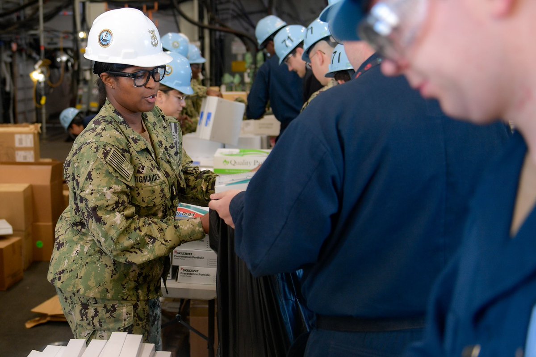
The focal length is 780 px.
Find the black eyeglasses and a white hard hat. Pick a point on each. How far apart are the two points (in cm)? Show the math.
Black eyeglasses: pixel (143, 75), depth ≈ 254.6 cm
White hard hat: pixel (125, 39), depth ≈ 254.7 cm
Offset in the image plane ≈ 13.0 cm
Depth offset = 254.7 - 254.6 = 0.1 cm
Distance = √(offset in the image plane² + depth offset²) = √(13.0² + 0.1²) = 13.0 cm
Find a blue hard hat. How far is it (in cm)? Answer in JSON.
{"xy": [314, 36], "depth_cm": 355.8}
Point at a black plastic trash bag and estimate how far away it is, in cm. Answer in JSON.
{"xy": [252, 303], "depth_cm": 245.1}
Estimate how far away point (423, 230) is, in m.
1.935
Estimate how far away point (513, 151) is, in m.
1.455
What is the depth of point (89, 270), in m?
2.496
